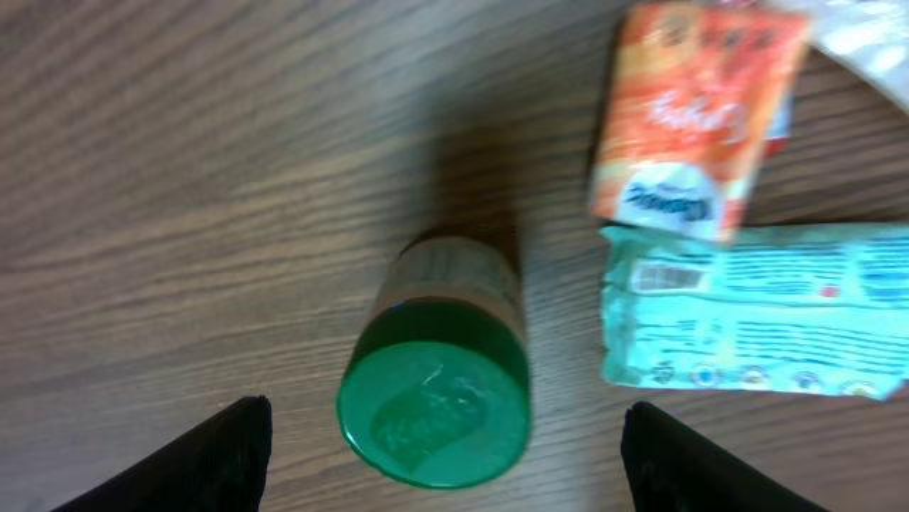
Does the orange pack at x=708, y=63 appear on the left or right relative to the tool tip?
right

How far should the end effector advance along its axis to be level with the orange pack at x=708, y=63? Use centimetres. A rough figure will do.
9 centimetres

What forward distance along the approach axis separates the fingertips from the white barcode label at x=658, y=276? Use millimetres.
100 millimetres

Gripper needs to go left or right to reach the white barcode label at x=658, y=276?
right

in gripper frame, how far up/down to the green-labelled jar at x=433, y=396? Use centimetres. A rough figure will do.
down by 3 centimetres

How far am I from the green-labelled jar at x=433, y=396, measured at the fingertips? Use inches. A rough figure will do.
2 inches

